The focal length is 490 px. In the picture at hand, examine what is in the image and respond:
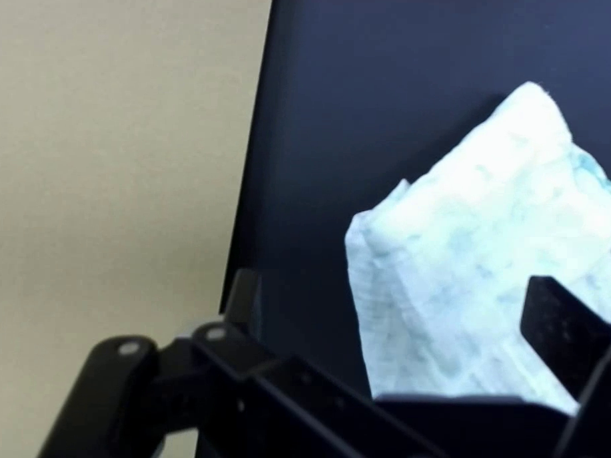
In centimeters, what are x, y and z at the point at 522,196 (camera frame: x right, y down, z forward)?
(9.7, -1.4, 22.1)

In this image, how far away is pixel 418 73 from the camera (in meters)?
0.24

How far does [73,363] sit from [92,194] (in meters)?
0.10

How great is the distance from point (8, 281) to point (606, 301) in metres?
0.33

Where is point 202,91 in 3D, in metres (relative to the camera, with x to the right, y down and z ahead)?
(-0.051, -0.068, 0.242)

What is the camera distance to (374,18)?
0.764ft

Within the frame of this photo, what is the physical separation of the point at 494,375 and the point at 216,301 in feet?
0.50

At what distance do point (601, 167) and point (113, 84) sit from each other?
24.4cm

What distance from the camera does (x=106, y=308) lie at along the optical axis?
27.7 centimetres

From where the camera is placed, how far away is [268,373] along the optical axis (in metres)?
0.09

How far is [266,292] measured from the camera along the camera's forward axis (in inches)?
10.70

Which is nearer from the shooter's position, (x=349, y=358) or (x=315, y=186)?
(x=315, y=186)

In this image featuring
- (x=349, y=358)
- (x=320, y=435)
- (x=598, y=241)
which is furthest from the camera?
(x=349, y=358)

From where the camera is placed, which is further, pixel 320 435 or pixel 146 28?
pixel 146 28

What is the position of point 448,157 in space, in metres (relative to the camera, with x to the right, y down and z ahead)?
(0.062, -0.031, 0.214)

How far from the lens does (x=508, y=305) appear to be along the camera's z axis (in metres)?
0.24

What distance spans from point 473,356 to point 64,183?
0.23 m

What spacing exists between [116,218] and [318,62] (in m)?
0.13

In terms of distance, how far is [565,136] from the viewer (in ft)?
0.70

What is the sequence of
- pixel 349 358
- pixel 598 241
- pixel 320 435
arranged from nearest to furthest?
1. pixel 320 435
2. pixel 598 241
3. pixel 349 358

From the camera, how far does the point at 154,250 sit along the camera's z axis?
0.871ft

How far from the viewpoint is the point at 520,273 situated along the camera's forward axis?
0.754ft

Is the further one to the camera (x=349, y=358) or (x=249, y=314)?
(x=349, y=358)
